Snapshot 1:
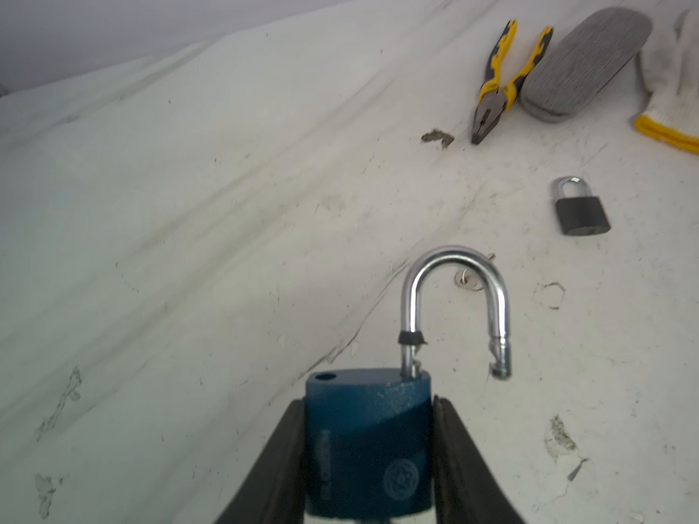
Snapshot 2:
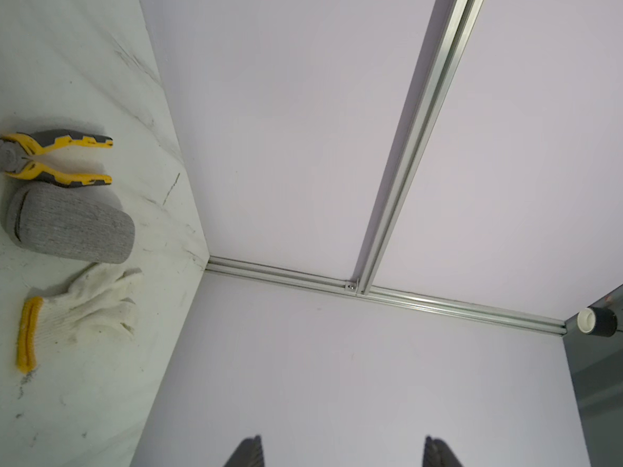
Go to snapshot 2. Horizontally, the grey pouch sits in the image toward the left.
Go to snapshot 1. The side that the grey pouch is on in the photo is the right.
